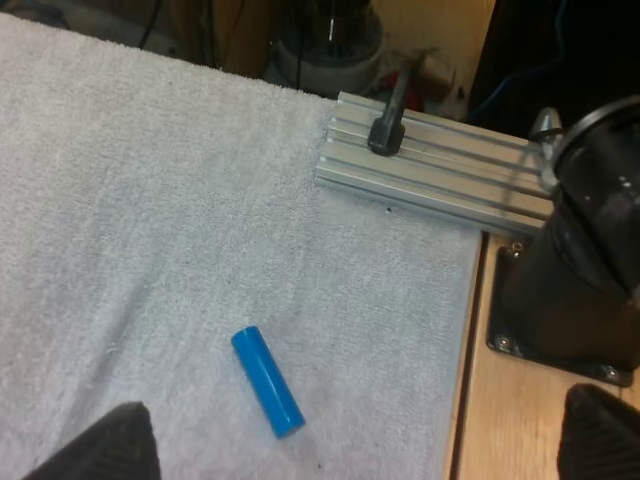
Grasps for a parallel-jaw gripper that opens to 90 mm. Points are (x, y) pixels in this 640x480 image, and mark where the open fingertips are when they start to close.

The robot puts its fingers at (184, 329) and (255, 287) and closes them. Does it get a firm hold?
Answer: No

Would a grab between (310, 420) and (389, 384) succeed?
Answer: No

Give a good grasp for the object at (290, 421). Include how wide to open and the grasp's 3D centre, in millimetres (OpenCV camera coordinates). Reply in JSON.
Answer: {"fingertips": [[235, 398], [297, 368]], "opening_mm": 39, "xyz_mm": [-37, 76, 350]}

